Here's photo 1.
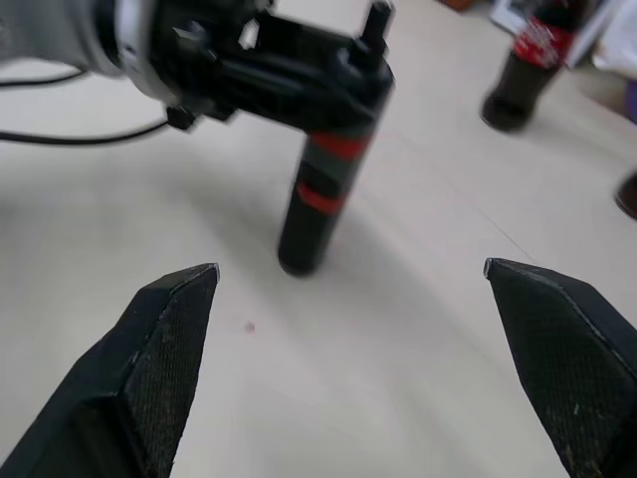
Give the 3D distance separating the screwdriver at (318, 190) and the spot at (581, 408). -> 16.5 cm
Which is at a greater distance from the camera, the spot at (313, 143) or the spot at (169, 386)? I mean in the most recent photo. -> The spot at (313, 143)
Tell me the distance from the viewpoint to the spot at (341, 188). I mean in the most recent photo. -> 21.6 cm
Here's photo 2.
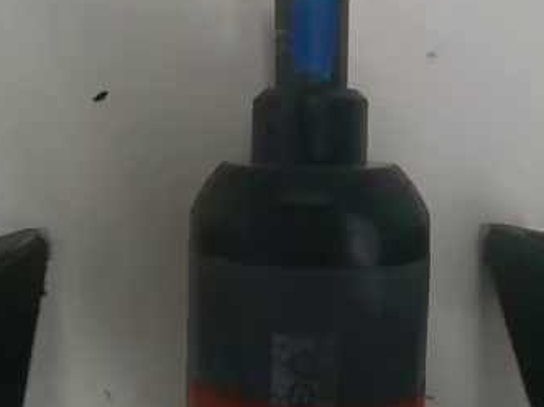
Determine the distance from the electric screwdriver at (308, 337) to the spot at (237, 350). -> 1.1 cm
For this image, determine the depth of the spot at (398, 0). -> 10.3 cm
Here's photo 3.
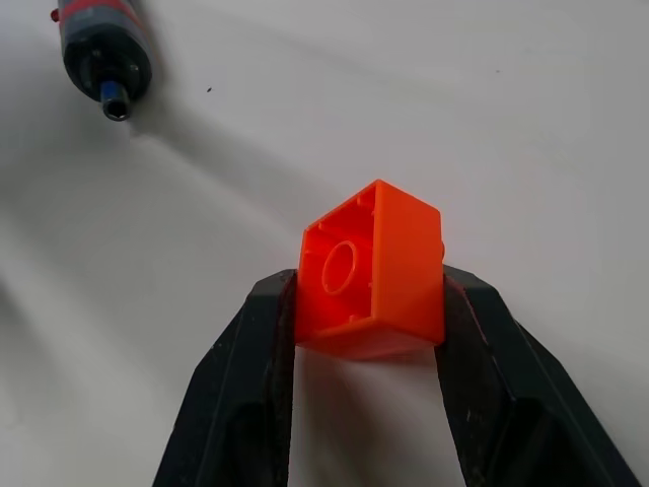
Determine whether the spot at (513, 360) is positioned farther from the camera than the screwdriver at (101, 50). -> No
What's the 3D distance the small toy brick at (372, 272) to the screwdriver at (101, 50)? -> 15.7 cm
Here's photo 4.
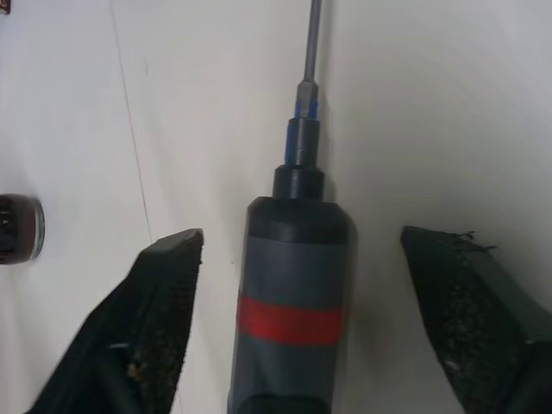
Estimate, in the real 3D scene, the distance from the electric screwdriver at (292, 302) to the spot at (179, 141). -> 10.5 cm
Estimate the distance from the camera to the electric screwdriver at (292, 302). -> 9.5 cm
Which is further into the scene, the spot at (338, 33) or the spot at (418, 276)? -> The spot at (338, 33)
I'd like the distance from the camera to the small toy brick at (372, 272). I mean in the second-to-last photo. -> 8.3 cm
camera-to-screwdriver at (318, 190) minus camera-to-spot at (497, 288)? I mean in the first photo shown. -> 11.8 cm
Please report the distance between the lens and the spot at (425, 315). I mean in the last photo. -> 8.6 cm
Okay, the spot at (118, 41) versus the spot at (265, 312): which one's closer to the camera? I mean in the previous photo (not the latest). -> The spot at (265, 312)
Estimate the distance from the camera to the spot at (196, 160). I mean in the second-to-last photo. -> 16.4 cm
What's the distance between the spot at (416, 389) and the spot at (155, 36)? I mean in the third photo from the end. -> 6.6 cm
